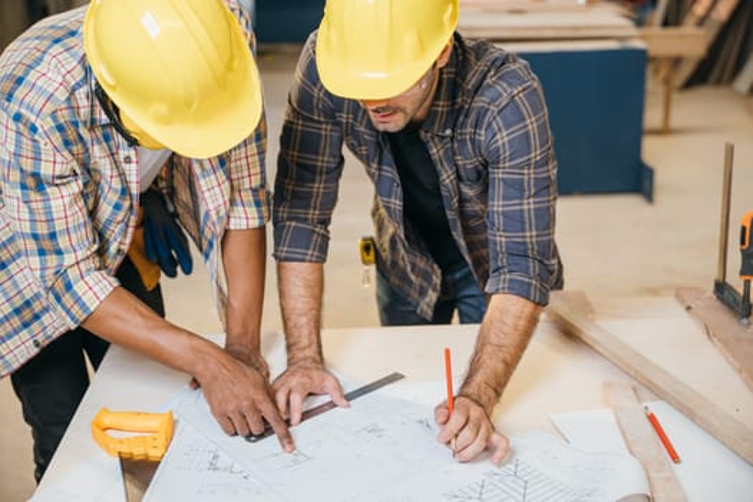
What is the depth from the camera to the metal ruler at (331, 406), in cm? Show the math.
Opposite edges: (247, 440), (401, 374)
True size across the view ≈ 32.1 cm
Size in pixels = sqrt((401 - 247)^2 + (440 - 374)^2) = 168 px
Focal length ≈ 950 px
Depth = focal length * true size / size in pixels = 950 * 32.1 / 168 = 181.5 cm
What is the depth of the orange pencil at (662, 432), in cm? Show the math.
Opposite edges: (645, 406), (678, 463)
True size across the view ≈ 11.8 cm
Size in pixels = sqrt((678 - 645)^2 + (463 - 406)^2) = 66 px
Depth = focal length * true size / size in pixels = 950 * 11.8 / 66 = 169.8 cm
